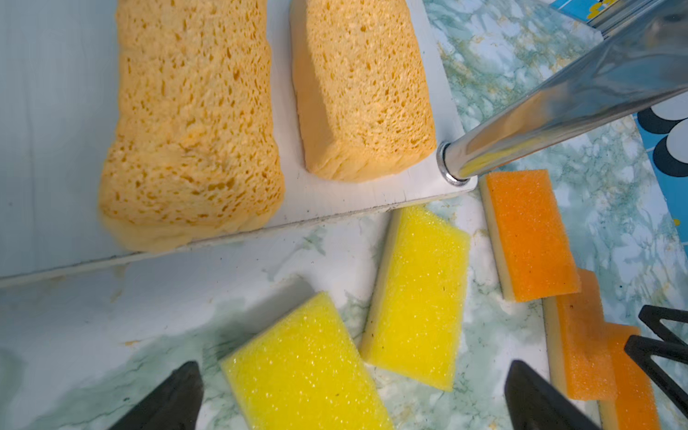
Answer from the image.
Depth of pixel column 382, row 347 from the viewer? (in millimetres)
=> The camera is 209 mm from pixel column 382, row 347.
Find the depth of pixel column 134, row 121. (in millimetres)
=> Roughly 103 mm from the viewpoint.
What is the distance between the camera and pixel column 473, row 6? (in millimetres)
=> Somewhere near 396 mm.
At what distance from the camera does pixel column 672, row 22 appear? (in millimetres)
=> Close to 109 mm.
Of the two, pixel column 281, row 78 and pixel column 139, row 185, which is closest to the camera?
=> Going with pixel column 139, row 185.
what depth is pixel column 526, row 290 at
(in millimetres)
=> I'd estimate 280 mm.
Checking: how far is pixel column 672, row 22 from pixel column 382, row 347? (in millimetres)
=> About 203 mm, straight-line.
